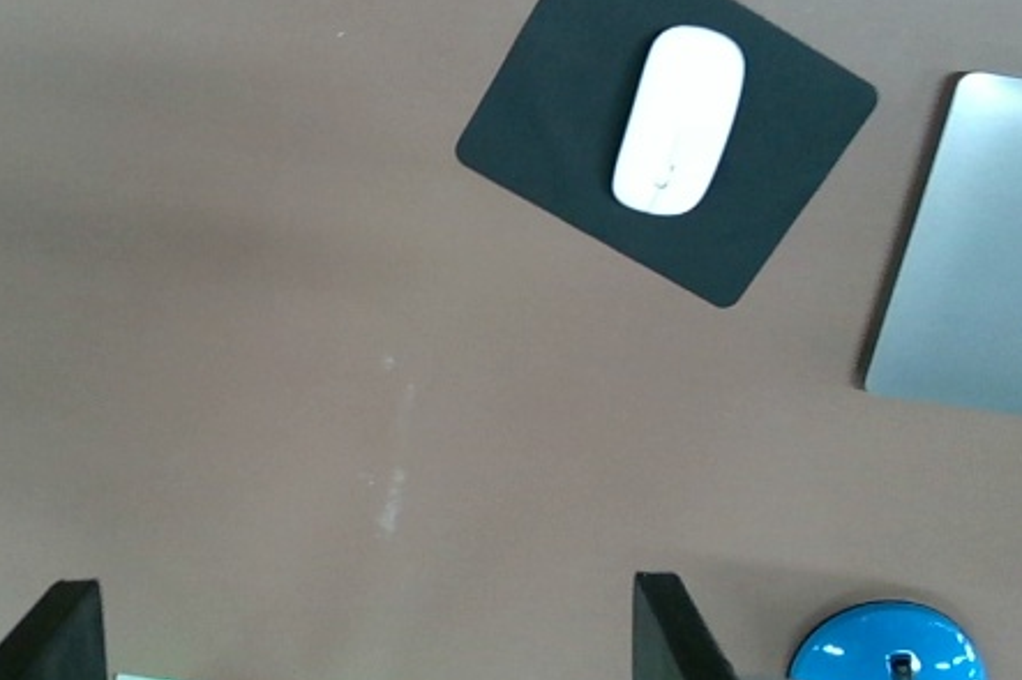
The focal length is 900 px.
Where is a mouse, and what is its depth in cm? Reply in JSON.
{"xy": [677, 121], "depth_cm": 52.9}
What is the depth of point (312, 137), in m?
0.558
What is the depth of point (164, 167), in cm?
56.6
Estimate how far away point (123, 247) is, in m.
0.583
